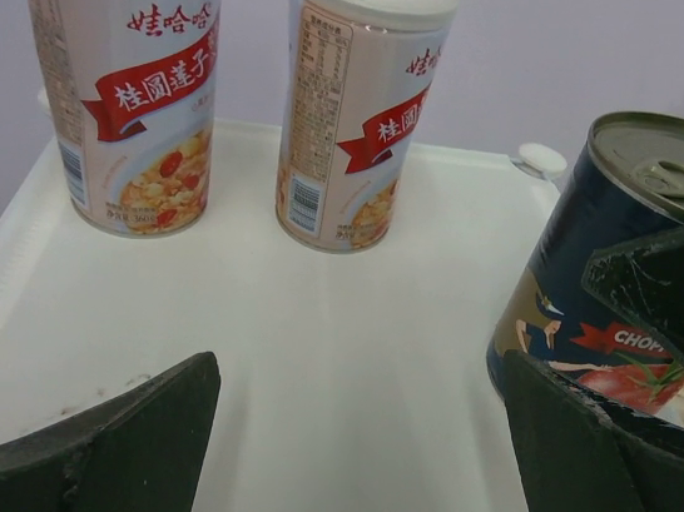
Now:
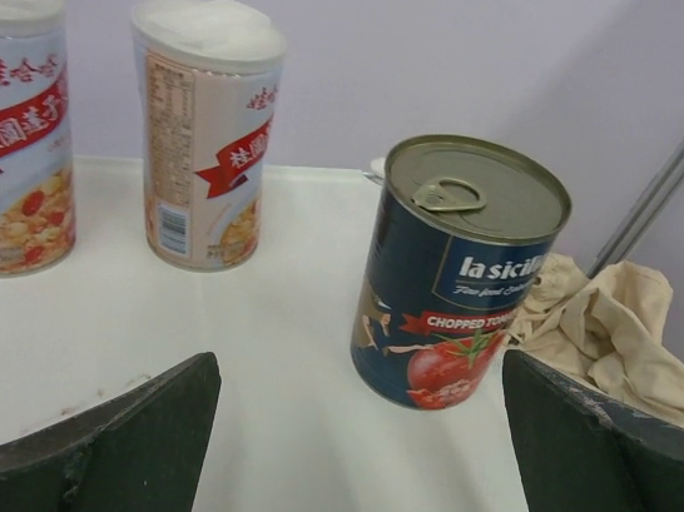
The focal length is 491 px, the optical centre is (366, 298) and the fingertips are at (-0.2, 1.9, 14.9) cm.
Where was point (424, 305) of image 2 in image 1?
[615, 316]
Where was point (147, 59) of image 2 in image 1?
[303, 11]
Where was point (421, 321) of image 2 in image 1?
[606, 334]
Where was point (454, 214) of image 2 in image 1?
out of view
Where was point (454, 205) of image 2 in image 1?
[683, 192]
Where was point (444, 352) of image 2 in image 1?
[623, 378]
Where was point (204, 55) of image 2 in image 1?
[366, 6]
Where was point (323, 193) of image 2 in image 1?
[466, 178]
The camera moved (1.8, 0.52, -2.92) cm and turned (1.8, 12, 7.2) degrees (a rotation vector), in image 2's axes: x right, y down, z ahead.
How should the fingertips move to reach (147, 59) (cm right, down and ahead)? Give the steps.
Same point in image 1: (303, 11)
Lens distortion: small
Without the rotation = (303, 11) rotated by (-1.8, -12, -7.2) degrees = (159, 32)
Parallax in y = 32 - 59 = -27 px
Pixels from centre = 32 - 298 = -266 px
Depth = (focal length * move down - pixels from centre * move ahead) / parallax = (491 * 0.52 - (-266) * (-2.92)) / (-27) = (255.32 - 776.72) / (-27) = -521.4 / (-27) = 19.3 cm
Right of the camera = (x - centre x) * depth / focal length = (147 - 366) * 19.3 / 491 = -8.6 cm
Down from the camera = (y - centre y) * depth / focal length = (59 - 298) * 19.3 / 491 = -9.4 cm
Offset = (right, down, depth) - fingertips = (-8.6, -9.4, 19.3) - (-0.2, 1.9, 14.9) = (-8.4, -11.3, 4.4) cm
Would the fingertips close on that exact spot? no
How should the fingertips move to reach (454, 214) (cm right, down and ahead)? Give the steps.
Same point in image 1: out of view, so can't triangulate
Depth by eye ≈ 17.7 cm
Right of the camera = (x - centre x) * depth / focal length = (454 - 366) * 17.7 / 491 = 3.2 cm
Down from the camera = (y - centre y) * depth / focal length = (214 - 298) * 17.7 / 491 = -3.0 cm
Offset = (right, down, depth) - fingertips = (3.2, -3.0, 17.7) - (-0.2, 1.9, 14.9) = (3.4, -4.9, 2.8) cm
Would the fingertips close on that exact spot? no
